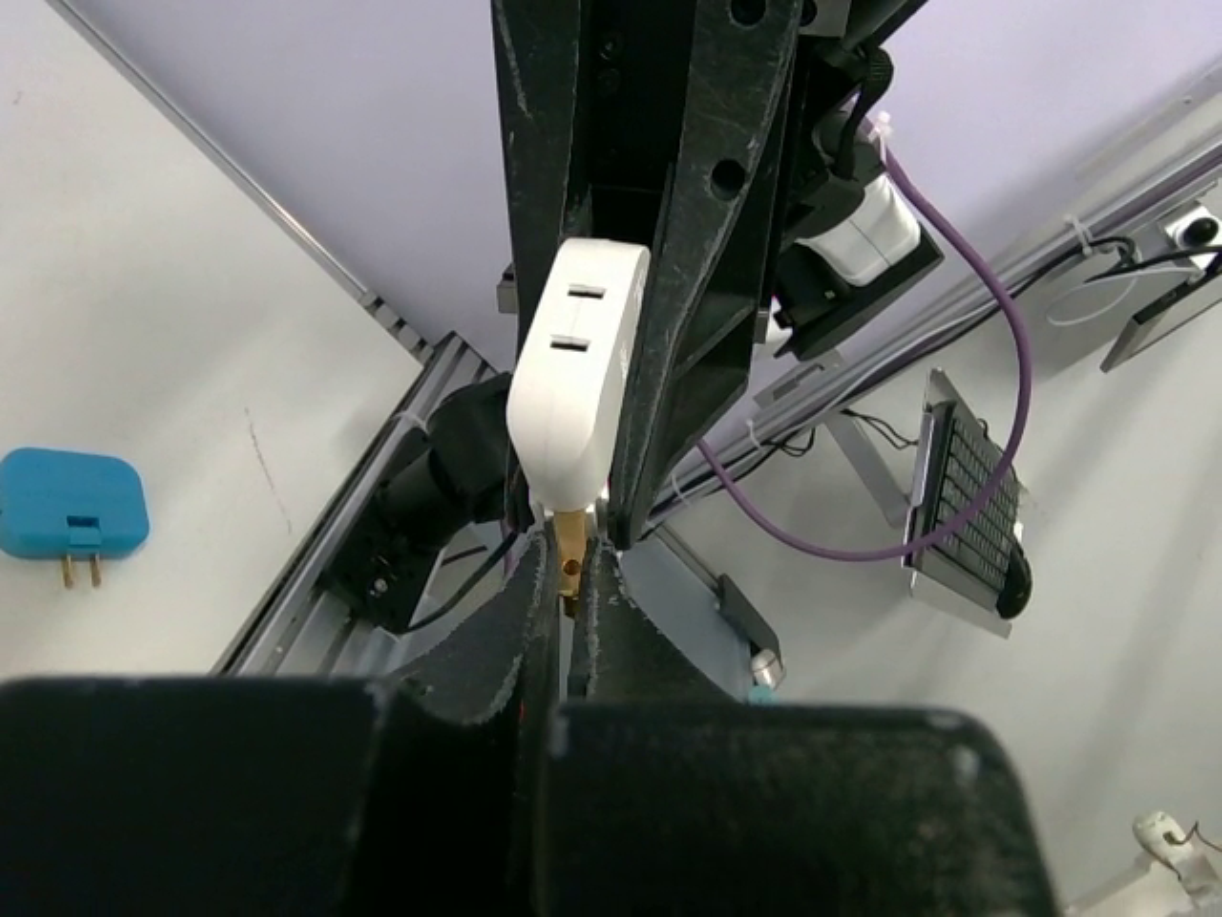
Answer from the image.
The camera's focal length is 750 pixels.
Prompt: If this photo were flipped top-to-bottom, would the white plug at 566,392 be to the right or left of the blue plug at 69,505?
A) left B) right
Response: B)

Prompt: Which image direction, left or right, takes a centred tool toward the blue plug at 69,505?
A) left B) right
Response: A)

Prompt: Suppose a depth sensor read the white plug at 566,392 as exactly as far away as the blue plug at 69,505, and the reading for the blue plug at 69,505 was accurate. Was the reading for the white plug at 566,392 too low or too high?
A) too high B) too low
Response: A)

